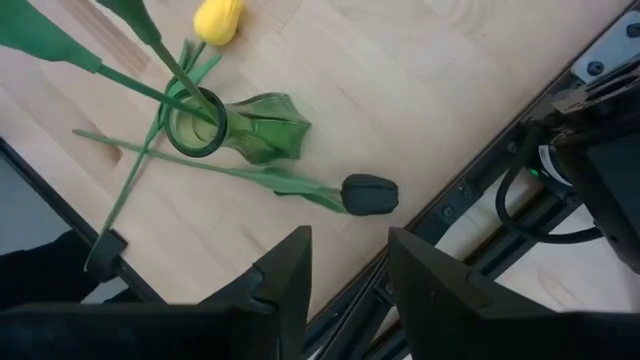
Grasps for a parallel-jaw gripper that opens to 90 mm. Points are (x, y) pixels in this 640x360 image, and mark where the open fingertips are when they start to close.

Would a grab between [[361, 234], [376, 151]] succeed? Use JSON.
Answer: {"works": true}

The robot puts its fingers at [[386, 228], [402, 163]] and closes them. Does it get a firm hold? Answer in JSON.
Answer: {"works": true}

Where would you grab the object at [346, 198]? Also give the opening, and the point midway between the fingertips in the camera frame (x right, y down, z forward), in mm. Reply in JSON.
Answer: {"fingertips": [[368, 223], [371, 162]], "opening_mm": 53, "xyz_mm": [42, 10, 277]}

